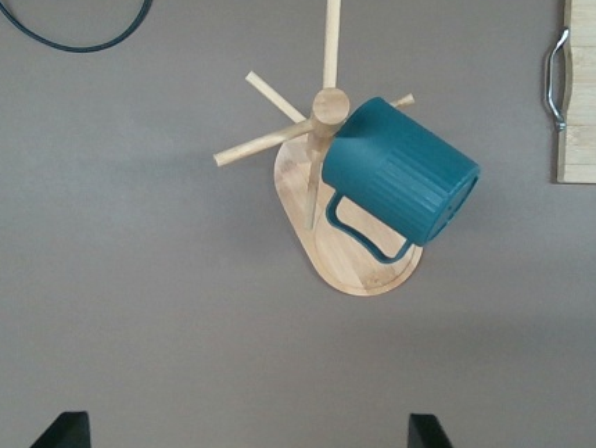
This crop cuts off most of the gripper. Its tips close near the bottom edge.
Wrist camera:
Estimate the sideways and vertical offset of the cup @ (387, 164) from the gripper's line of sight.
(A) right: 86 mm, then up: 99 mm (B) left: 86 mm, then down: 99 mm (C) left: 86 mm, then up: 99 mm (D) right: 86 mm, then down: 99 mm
(A) right: 86 mm, then up: 99 mm
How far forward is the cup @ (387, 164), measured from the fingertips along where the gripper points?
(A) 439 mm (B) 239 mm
(B) 239 mm
